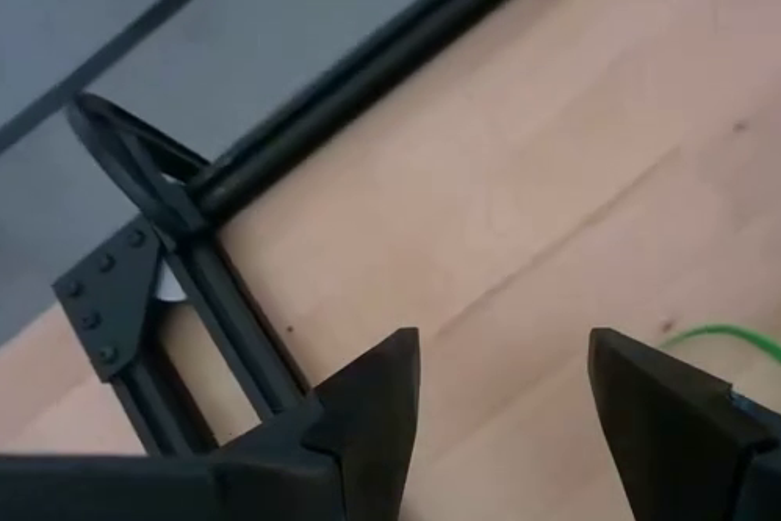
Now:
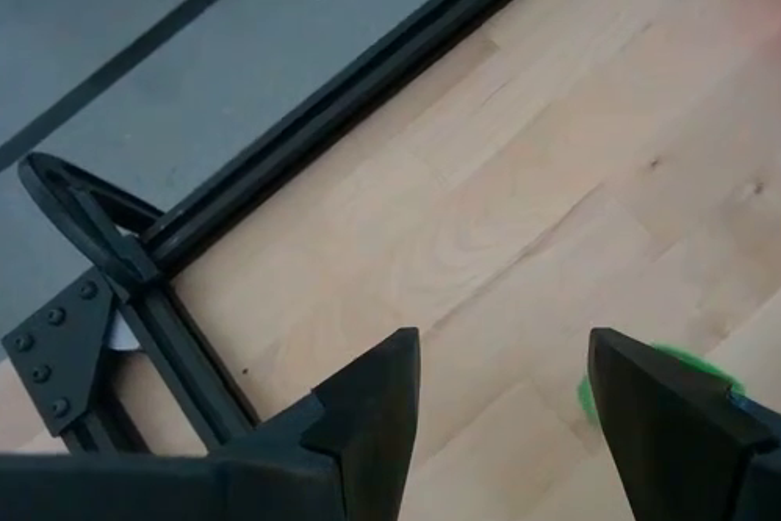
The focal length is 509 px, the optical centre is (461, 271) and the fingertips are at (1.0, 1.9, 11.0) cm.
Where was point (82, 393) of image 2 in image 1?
[129, 341]
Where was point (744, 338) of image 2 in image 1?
out of view
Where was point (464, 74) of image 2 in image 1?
[524, 25]
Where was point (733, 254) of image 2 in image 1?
out of view
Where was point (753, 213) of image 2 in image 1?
out of view
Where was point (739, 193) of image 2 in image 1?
out of view
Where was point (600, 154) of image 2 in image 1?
[678, 114]
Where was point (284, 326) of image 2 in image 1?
[330, 284]
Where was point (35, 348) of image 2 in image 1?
[84, 294]
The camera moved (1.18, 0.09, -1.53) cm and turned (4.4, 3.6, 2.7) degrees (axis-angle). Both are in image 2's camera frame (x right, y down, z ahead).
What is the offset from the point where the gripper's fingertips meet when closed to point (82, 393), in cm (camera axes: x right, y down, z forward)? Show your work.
Same point in image 1: (129, 341)
Lens distortion: small
Without the rotation = (129, 341) rotated by (-4.4, -3.6, -2.7) degrees = (81, 403)
Disparity in y = 403 - 393 = 10 px
Pixels from centre = 403 - 271 = 132 px
Depth = (focal length * move down - pixels from centre * move ahead) / disparity = (509 * 0.09 - 132 * (-1.53)) / 10 = (45.81 - (-201.96)) / 10 = 247.77 / 10 = 24.8 cm
Right of the camera ~ -18.7 cm
Down from the camera ~ 6.0 cm
From the fingertips = (right, down, depth) - fingertips = (-18.7, 6.0, 24.8) - (1.0, 1.9, 11.0) = (-19.7, 4.1, 13.8) cm
Between the fingers? no
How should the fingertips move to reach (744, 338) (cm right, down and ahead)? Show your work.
Same point in image 1: out of view, so can't triangulate
Depth by eye ~ 23.3 cm
Right of the camera = (x - centre x) * depth / focal length = (744 - 461) * 23.3 / 509 = 13.0 cm
Down from the camera = (y - centre y) * depth / focal length = (338 - 271) * 23.3 / 509 = 3.1 cm
From the fingertips = (right, down, depth) - fingertips = (13.0, 3.1, 23.3) - (1.0, 1.9, 11.0) = (12.0, 1.2, 12.3) cm
Between the fingers? no
